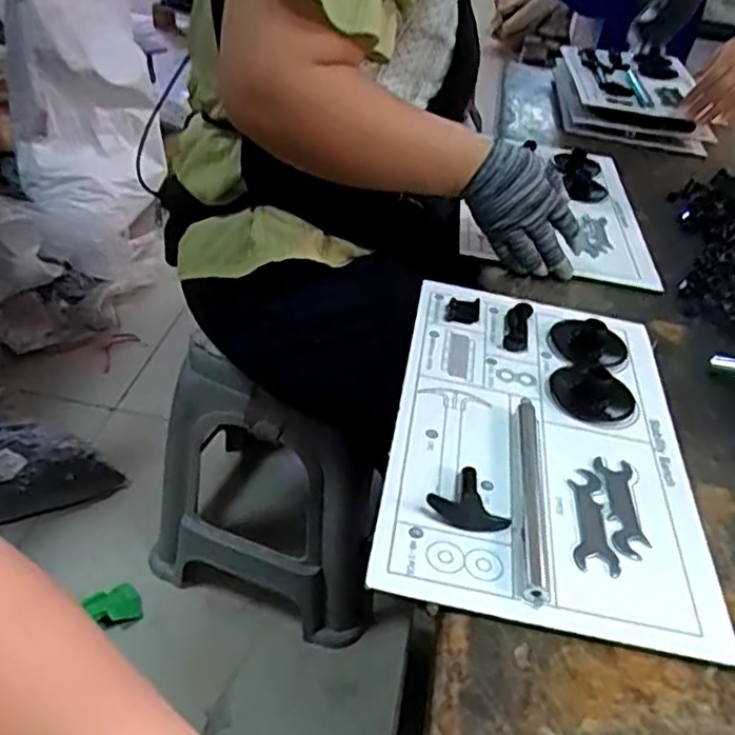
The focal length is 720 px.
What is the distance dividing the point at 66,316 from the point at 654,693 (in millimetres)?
1760

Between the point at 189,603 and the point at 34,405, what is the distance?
63.1cm

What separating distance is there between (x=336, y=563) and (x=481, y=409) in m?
0.611

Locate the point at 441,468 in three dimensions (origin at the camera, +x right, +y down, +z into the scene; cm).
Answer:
(5.4, 7.4, 52.5)

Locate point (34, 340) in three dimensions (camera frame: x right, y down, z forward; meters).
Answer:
(-0.789, -0.064, 1.694)

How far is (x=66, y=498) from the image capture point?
1346 millimetres

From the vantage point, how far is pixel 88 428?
156.5 cm

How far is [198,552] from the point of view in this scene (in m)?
1.196

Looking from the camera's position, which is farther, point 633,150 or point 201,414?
point 633,150

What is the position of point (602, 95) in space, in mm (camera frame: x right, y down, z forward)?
(406, -469, 1234)

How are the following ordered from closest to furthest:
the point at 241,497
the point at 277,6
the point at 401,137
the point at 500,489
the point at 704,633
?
1. the point at 704,633
2. the point at 500,489
3. the point at 277,6
4. the point at 401,137
5. the point at 241,497

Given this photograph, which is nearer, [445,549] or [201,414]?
[445,549]

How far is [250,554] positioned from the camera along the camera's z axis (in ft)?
3.714

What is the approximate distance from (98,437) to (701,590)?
1.375 metres

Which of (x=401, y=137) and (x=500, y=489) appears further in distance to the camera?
(x=401, y=137)

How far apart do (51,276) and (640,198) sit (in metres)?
1.424

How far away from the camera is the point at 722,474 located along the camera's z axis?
56.9 cm

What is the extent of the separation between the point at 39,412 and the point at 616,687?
4.706ft

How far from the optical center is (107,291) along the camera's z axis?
1.890m

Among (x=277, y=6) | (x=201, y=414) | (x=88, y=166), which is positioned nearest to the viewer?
(x=277, y=6)

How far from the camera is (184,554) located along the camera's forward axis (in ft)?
3.970

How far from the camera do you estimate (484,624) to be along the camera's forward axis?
0.426m

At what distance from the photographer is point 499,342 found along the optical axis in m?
0.663
